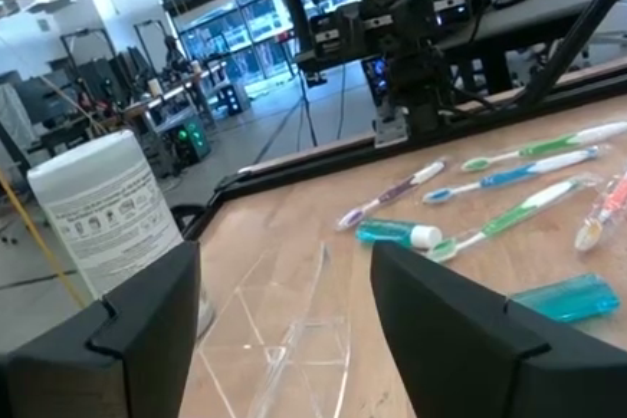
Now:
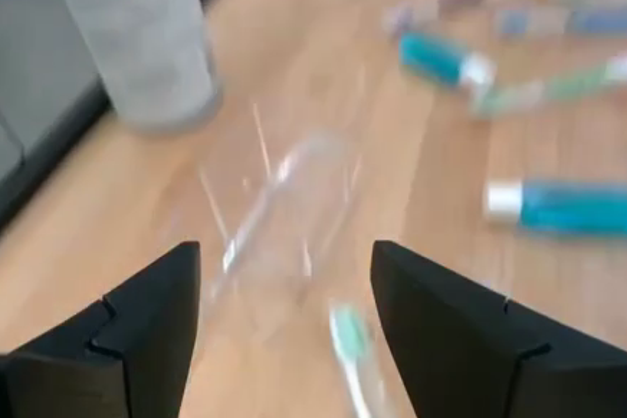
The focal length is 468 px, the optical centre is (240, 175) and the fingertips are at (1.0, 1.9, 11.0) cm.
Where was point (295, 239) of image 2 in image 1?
[308, 409]
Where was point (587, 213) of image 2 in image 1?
[561, 307]
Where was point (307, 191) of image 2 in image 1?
[309, 366]
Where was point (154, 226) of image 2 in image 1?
out of view
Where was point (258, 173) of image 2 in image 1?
[260, 362]
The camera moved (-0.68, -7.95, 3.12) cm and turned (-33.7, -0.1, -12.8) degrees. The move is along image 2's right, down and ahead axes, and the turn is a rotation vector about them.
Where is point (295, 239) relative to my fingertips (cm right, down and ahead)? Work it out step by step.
Match in image 1: (308, 409)
Lens distortion: small
With the camera's turn undone = (308, 409) rotated by (33.7, 0.1, 12.8) degrees = (283, 127)
Disparity in y = 127 - 239 = -112 px
Pixels from centre = 127 - 175 = -48 px
Depth = (focal length * move down - pixels from centre * move ahead) / disparity = (468 * (-7.95) - (-48) * 3.12) / (-112) = (-3720.6 - (-149.76)) / (-112) = -3570.84 / (-112) = 31.9 cm
Right of the camera = (x - centre x) * depth / focal length = (295 - 240) * 31.9 / 468 = 3.7 cm
Down from the camera = (y - centre y) * depth / focal length = (239 - 175) * 31.9 / 468 = 4.4 cm
Offset = (right, down, depth) - fingertips = (3.7, 4.4, 31.9) - (1.0, 1.9, 11.0) = (2.7, 2.5, 20.9) cm
Would the fingertips close on that exact spot? no
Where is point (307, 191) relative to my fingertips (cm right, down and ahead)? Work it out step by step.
Match in image 1: (309, 366)
Lens distortion: small
With the camera's turn undone = (309, 366) rotated by (33.7, 0.1, 12.8) degrees = (294, 92)
Disparity in y = 92 - 191 = -99 px
Pixels from centre = 92 - 175 = -83 px
Depth = (focal length * move down - pixels from centre * move ahead) / disparity = (468 * (-7.95) - (-83) * 3.12) / (-99) = (-3720.6 - (-258.96)) / (-99) = -3461.64 / (-99) = 35.0 cm
Right of the camera = (x - centre x) * depth / focal length = (307 - 240) * 35.0 / 468 = 5.0 cm
Down from the camera = (y - centre y) * depth / focal length = (191 - 175) * 35.0 / 468 = 1.2 cm
Offset = (right, down, depth) - fingertips = (5.0, 1.2, 35.0) - (1.0, 1.9, 11.0) = (4.0, -0.7, 24.0) cm
Would the fingertips close on that exact spot? no
